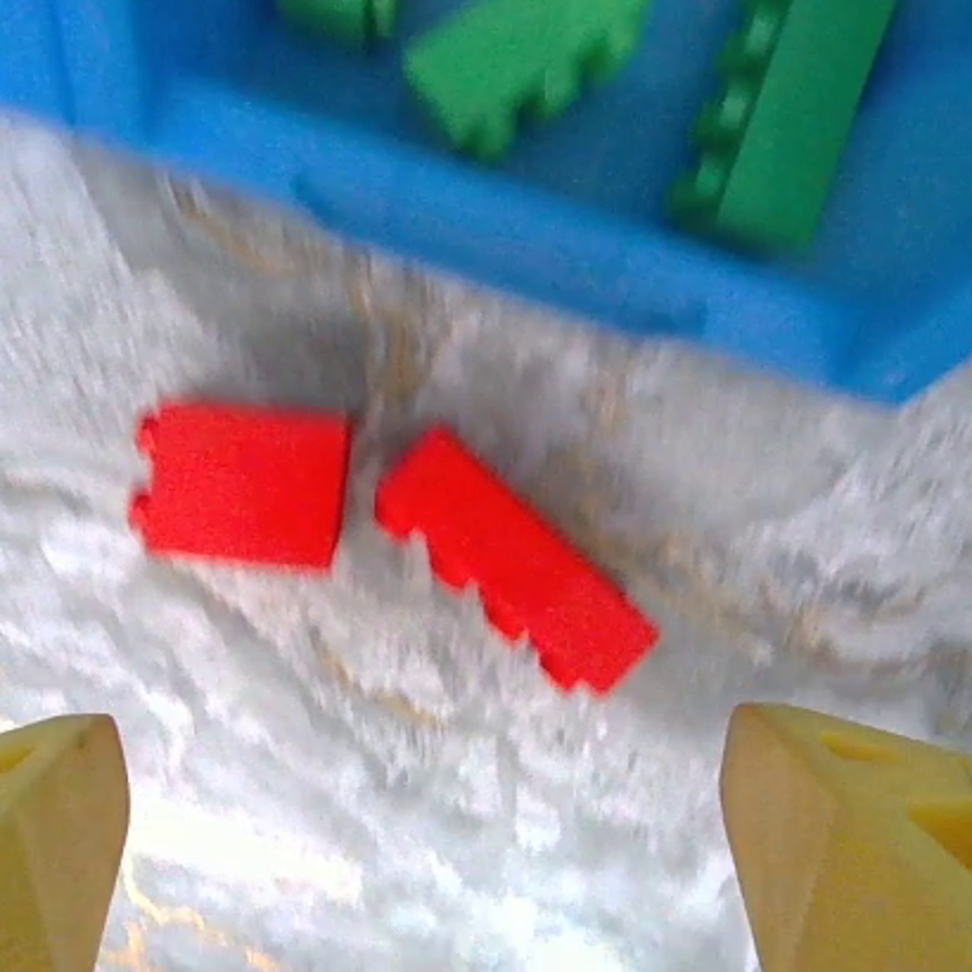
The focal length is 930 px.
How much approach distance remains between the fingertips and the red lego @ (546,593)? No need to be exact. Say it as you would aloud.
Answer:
eight centimetres
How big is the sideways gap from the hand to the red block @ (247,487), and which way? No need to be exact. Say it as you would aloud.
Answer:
left three centimetres
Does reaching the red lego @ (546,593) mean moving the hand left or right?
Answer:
right
